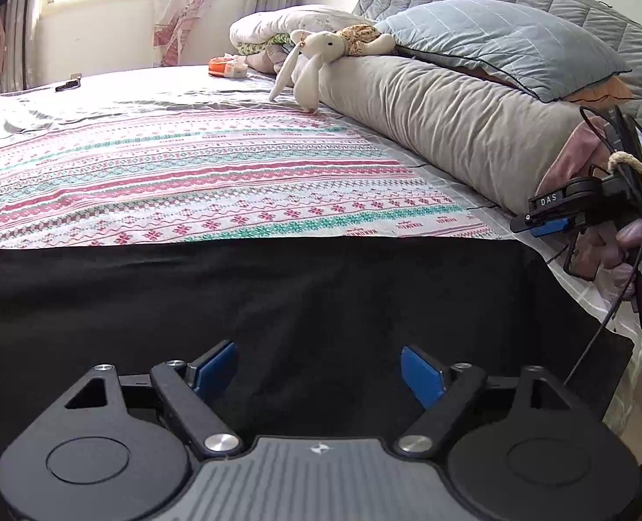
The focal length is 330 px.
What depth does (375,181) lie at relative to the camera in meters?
0.442

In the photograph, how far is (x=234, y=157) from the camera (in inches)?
16.61

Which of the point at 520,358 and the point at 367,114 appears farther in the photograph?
the point at 367,114

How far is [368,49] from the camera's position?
26.12 inches

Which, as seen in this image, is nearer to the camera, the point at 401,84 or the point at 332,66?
the point at 401,84

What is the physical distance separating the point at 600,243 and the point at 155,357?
52.7 cm

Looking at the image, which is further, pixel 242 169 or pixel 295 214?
pixel 242 169

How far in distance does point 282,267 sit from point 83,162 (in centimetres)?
35.0

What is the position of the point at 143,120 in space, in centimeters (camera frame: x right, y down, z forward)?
(-33.1, -26.7, 51.7)

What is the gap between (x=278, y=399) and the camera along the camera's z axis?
161mm

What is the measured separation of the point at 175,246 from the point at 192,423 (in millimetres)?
199

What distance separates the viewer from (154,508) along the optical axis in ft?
0.118

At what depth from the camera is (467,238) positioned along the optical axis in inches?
13.59

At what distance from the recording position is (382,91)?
0.574m

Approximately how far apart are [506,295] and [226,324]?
244 mm

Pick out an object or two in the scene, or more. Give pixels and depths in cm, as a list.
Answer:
- black soft cloth pants (287, 306): 21.5 cm

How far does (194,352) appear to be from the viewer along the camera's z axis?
0.554 ft

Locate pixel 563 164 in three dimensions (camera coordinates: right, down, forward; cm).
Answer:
(32.2, -13.1, 33.9)
